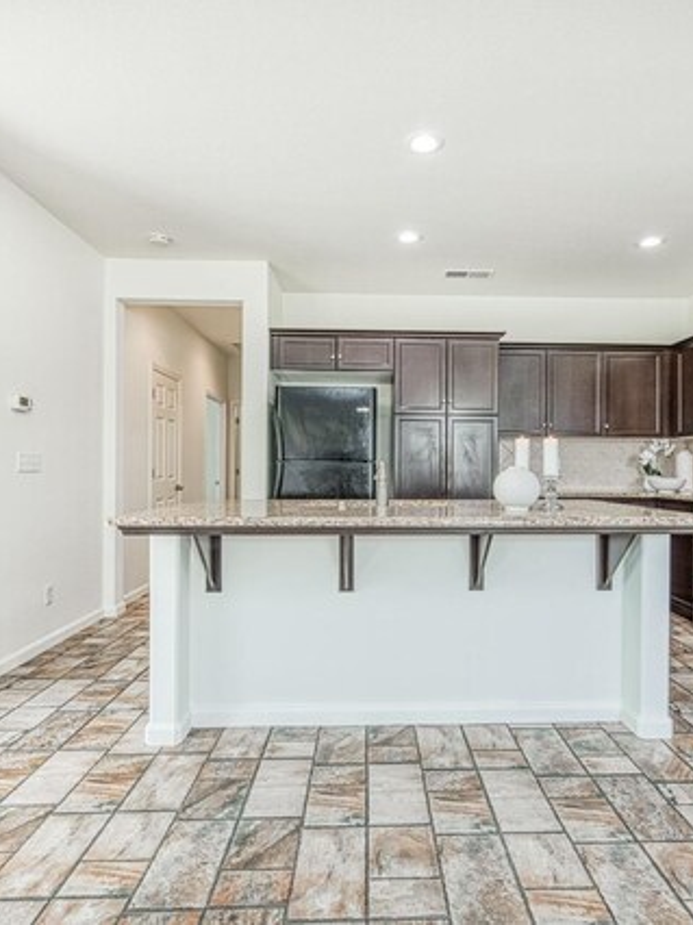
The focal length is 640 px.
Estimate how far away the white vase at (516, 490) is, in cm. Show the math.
Endpoints: (516, 464), (516, 515)
Real size ≈ 21.0 cm
Size in the image = 515 - 464 = 51 px
Distance = focal length * real size / size in the image = 640 * 21.0 / 51 = 263.5 cm
